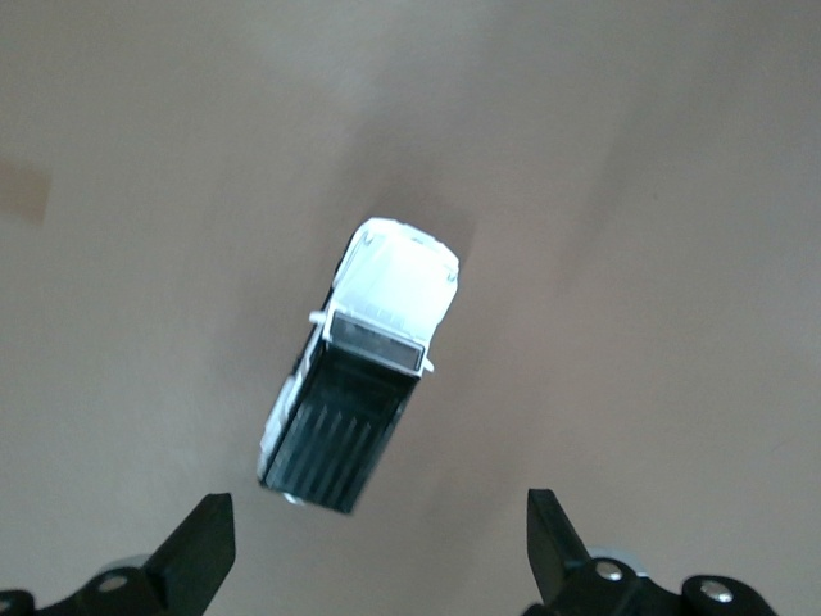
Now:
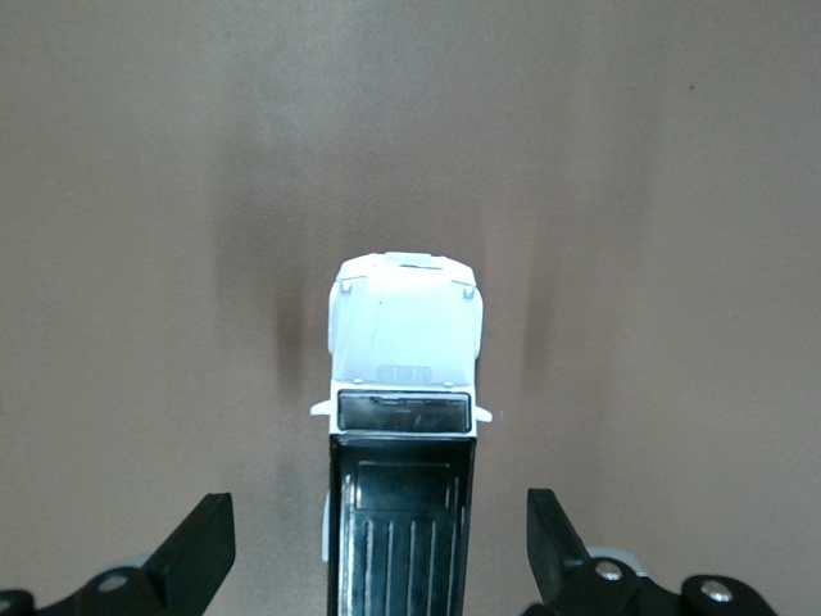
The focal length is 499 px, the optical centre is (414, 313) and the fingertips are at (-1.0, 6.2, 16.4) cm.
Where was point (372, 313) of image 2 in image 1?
[379, 266]
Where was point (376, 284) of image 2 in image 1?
[389, 245]
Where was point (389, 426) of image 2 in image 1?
[362, 348]
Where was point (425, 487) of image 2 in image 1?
[373, 397]
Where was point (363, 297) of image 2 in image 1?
[377, 251]
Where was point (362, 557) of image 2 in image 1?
[309, 431]
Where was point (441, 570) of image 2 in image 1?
[360, 456]
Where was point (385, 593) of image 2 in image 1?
[316, 462]
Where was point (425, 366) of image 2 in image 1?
[401, 316]
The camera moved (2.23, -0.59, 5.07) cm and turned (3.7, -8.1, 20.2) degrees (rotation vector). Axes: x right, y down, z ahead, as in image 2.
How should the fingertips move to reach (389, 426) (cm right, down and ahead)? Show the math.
Match in image 1: (362, 348)
Lens distortion: small
Corrected for the turn = (362, 348) rotated by (-3.7, 8.1, -20.2) degrees = (452, 383)
Shift in x = 452 - 389 = 63 px
Pixels from centre = 452 - 414 = 38 px
Depth = (focal length * move right - pixels from centre * move ahead) / shift = (499 * 2.23 - 38 * 5.07) / 63 = (1112.77 - 192.66) / 63 = 920.11 / 63 = 14.6 cm
Right of the camera = (x - centre x) * depth / focal length = (389 - 414) * 14.6 / 499 = -0.7 cm
Down from the camera = (y - centre y) * depth / focal length = (426 - 313) * 14.6 / 499 = 3.3 cm
From the fingertips = (right, down, depth) - fingertips = (-0.7, 3.3, 14.6) - (-1.0, 6.2, 16.4) = (0.3, -2.9, -1.8) cm
Between the fingers? no
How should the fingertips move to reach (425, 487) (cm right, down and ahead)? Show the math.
Match in image 1: (373, 397)
Lens distortion: small
Corrected for the turn = (373, 397) rotated by (-3.7, 8.1, -20.2) degrees = (480, 427)
Shift in y = 427 - 487 = -60 px
Pixels from centre = 427 - 313 = 114 px
Depth = (focal length * move down - pixels from centre * move ahead) / shift = (499 * (-0.59) - 114 * 5.07) / (-60) = (-294.41 - 577.98) / (-60) = -872.39 / (-60) = 14.5 cm
Right of the camera = (x - centre x) * depth / focal length = (425 - 414) * 14.5 / 499 = 0.3 cm
Down from the camera = (y - centre y) * depth / focal length = (487 - 313) * 14.5 / 499 = 5.1 cm
From the fingertips = (right, down, depth) - fingertips = (0.3, 5.1, 14.5) - (-1.0, 6.2, 16.4) = (1.3, -1.1, -1.9) cm
Between the fingers? maybe
